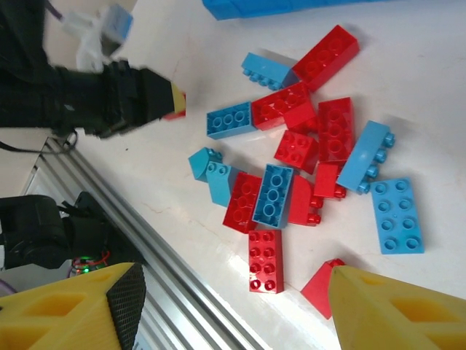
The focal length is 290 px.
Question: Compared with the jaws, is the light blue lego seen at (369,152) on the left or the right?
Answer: Right.

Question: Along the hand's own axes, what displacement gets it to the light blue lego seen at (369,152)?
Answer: Right 118 mm / down 23 mm / forward 165 mm.

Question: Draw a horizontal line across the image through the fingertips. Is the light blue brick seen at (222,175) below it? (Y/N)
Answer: N.

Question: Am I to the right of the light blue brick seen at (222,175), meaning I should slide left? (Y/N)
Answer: Y.

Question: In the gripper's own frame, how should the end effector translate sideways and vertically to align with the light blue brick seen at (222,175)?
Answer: Left 14 mm / down 72 mm.

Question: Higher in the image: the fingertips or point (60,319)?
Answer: The fingertips.

